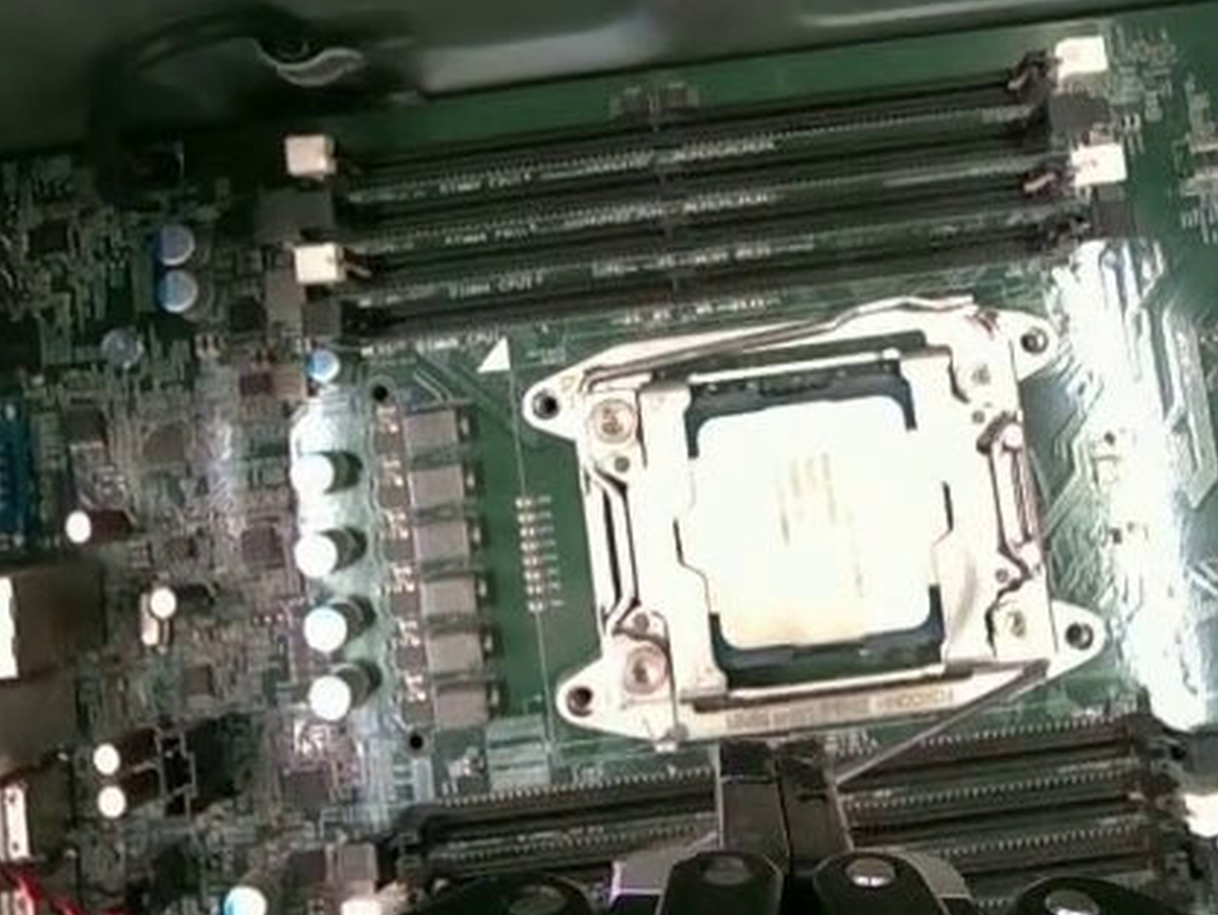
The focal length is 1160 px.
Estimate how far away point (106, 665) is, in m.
0.219
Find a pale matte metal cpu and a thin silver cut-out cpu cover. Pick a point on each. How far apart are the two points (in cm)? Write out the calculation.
Pale matte metal cpu: pixel (811, 528), depth ≈ 21.1 cm
Thin silver cut-out cpu cover: pixel (613, 491), depth ≈ 21.5 cm
Difference in the image plane ≈ 3.7 cm
Depth difference = 21.5 − 21.1 = 0.4 cm
Straight-line distance = √(difference in the image plane² + depth difference²) = √(3.7² + 0.4²) = 3.7 cm
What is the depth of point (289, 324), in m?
0.224
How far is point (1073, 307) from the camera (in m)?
0.222
